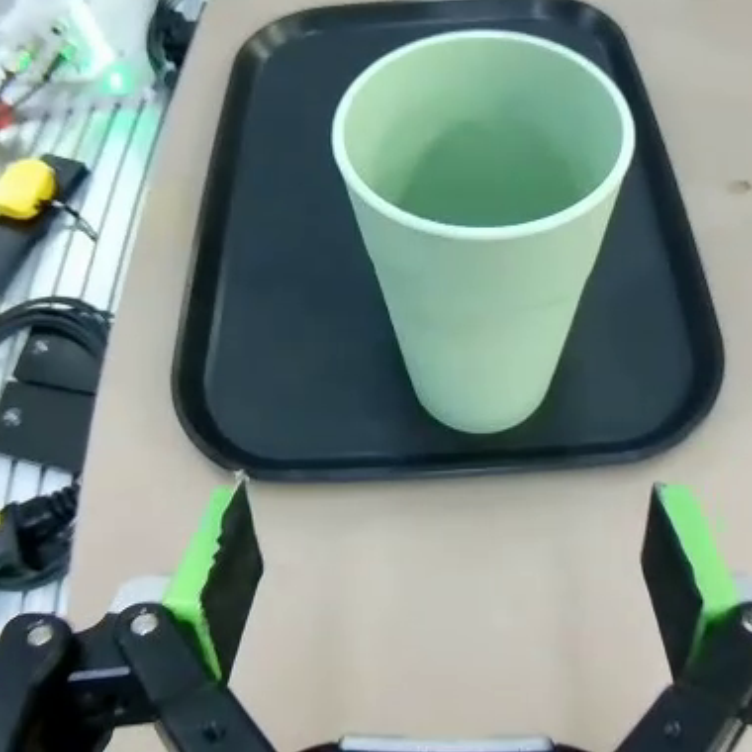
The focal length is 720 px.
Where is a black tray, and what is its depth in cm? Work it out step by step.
Pixel: (276, 301)
Opposite edges: (196, 253), (687, 222)
Apparent span = √((687 - 196)² + (253 - 222)²) = 492 px
Real span ≈ 26.3 cm
Depth = focal length · real span / apparent span = 720 · 26.3 / 492 = 38.5 cm
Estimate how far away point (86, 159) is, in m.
0.64
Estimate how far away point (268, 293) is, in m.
0.37
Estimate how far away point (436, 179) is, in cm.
26.8
